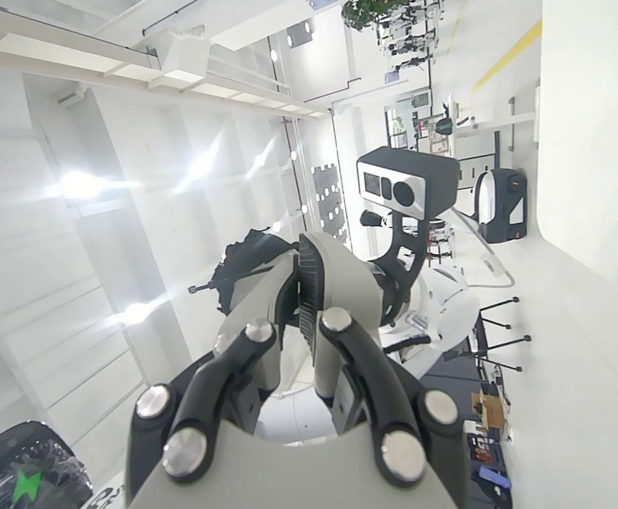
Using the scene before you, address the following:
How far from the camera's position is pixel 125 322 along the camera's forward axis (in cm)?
369.9

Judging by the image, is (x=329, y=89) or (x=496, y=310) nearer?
(x=496, y=310)

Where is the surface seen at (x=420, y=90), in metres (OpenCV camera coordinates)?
(2.594, -3.862, 6.756)

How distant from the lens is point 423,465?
65mm

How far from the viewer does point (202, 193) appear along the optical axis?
197.93 inches

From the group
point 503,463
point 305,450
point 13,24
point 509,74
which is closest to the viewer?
point 305,450

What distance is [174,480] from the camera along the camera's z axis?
0.062 metres

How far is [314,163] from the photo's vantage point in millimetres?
7811

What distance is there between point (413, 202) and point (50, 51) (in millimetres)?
3858

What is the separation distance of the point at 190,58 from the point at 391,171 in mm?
4441

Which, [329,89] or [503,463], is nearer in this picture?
[503,463]

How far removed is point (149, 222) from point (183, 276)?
3.336ft

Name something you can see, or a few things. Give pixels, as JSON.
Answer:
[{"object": "zip tie", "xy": [199, 287]}]

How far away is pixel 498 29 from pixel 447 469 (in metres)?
4.013

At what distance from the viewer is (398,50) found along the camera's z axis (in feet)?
21.421

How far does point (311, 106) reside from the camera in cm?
714.3

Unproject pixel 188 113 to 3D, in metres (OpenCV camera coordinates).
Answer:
(-2.091, -2.451, 4.808)

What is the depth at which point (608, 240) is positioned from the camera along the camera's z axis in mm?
351
